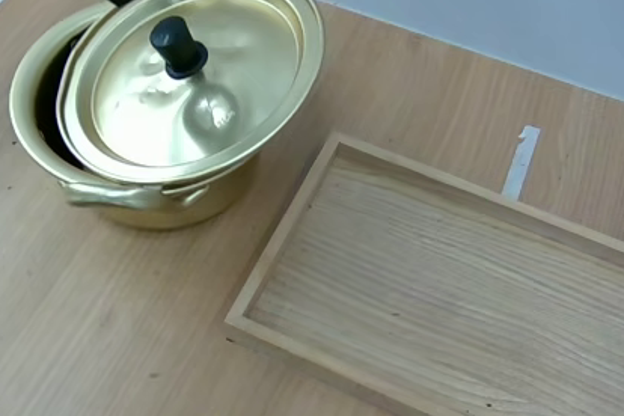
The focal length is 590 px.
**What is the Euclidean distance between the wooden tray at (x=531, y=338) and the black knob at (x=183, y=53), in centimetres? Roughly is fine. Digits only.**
27

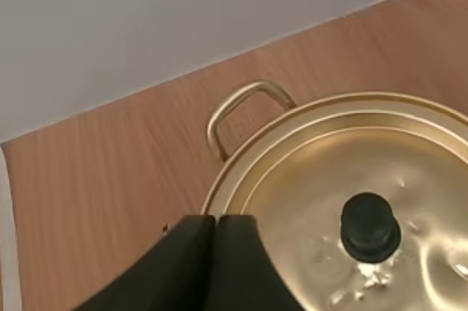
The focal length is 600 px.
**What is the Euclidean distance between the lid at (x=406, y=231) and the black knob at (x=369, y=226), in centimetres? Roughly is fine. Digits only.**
3

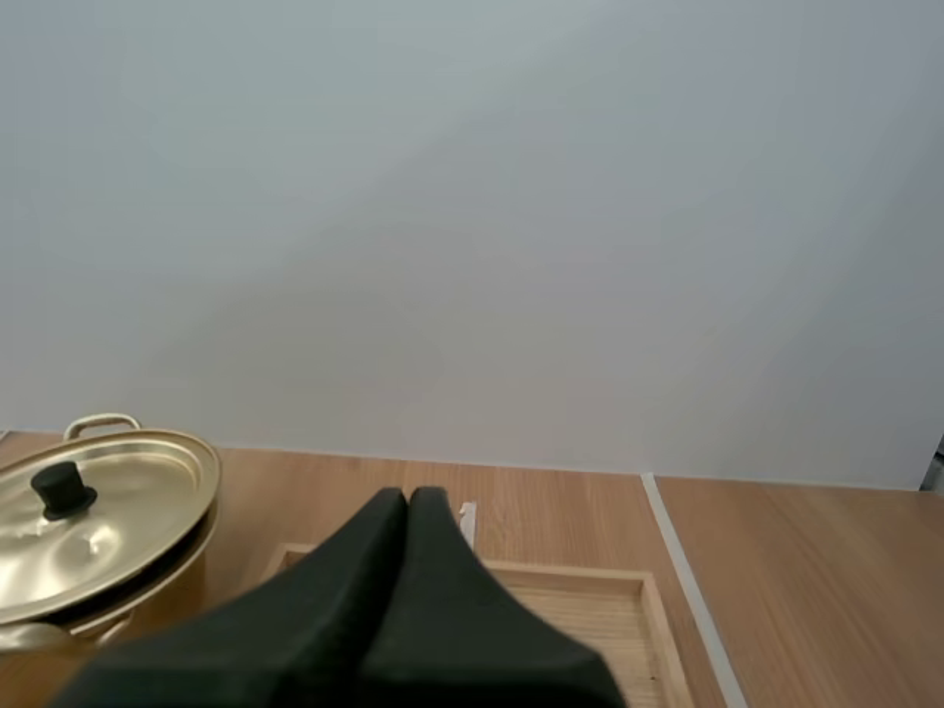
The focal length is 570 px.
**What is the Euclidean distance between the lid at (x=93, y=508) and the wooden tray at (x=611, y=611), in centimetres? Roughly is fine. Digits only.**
34

